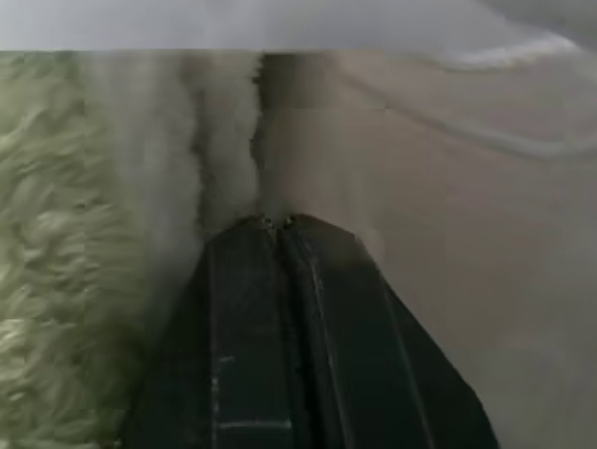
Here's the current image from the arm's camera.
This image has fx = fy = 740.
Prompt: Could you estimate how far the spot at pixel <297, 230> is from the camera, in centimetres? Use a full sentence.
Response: In camera coordinates, the spot at pixel <297, 230> has a depth of 8.0 cm.

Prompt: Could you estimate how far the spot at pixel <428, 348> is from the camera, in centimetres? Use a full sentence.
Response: In camera coordinates, the spot at pixel <428, 348> has a depth of 7.3 cm.

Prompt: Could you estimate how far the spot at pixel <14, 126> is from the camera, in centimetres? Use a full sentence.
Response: In camera coordinates, the spot at pixel <14, 126> has a depth of 7.3 cm.

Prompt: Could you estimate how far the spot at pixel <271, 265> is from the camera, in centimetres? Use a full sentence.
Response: In camera coordinates, the spot at pixel <271, 265> has a depth of 7.5 cm.

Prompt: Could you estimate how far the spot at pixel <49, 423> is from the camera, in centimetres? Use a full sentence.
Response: In camera coordinates, the spot at pixel <49, 423> has a depth of 6.6 cm.

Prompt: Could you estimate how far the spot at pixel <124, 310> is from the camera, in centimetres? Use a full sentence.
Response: In camera coordinates, the spot at pixel <124, 310> has a depth of 7.4 cm.

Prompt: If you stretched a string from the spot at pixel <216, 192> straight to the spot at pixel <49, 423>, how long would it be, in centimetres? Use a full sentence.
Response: The segment joining the spot at pixel <216, 192> and the spot at pixel <49, 423> has a length of 3.2 cm.

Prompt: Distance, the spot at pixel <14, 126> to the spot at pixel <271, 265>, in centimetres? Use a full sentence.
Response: The spot at pixel <14, 126> and the spot at pixel <271, 265> are 3.0 cm apart.

